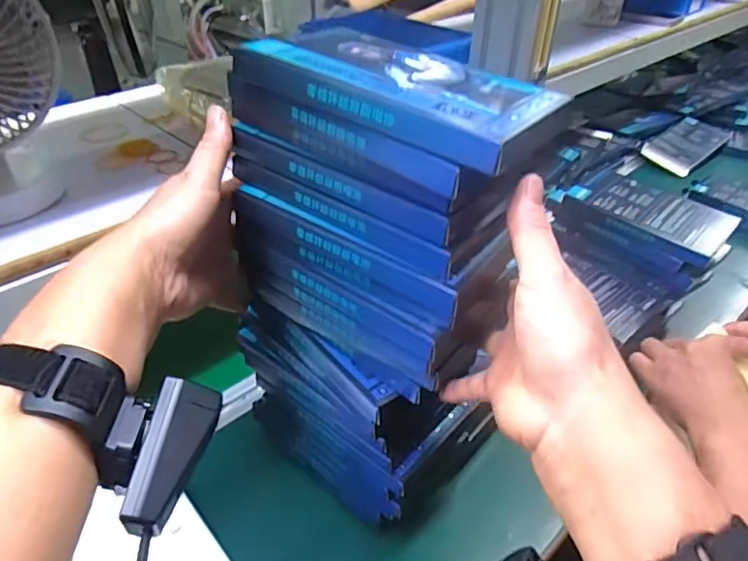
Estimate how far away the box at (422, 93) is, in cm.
30.5
